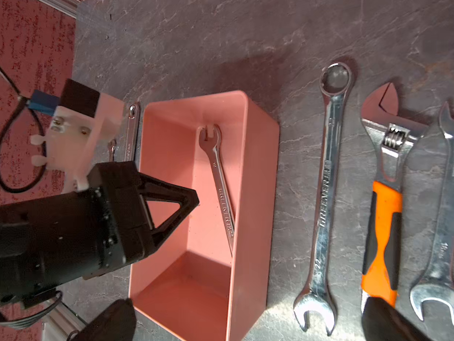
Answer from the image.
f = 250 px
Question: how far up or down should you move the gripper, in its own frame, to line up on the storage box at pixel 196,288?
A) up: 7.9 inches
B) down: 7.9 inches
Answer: B)

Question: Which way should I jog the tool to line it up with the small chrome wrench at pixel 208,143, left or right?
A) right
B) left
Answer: B)

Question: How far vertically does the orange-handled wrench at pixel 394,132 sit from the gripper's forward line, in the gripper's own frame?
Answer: Up: 0.8 inches

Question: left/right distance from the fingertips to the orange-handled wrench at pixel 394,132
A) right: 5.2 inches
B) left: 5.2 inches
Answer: A)

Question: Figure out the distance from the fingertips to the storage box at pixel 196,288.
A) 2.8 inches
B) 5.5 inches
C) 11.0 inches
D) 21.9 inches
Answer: C)

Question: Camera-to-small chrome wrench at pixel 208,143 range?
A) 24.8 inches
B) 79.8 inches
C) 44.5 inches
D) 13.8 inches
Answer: D)

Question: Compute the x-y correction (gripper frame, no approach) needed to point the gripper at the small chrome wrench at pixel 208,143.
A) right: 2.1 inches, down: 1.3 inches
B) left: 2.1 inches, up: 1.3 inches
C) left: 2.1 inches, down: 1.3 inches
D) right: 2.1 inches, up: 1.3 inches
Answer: C)

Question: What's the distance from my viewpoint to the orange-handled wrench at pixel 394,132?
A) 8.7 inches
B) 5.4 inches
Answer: A)

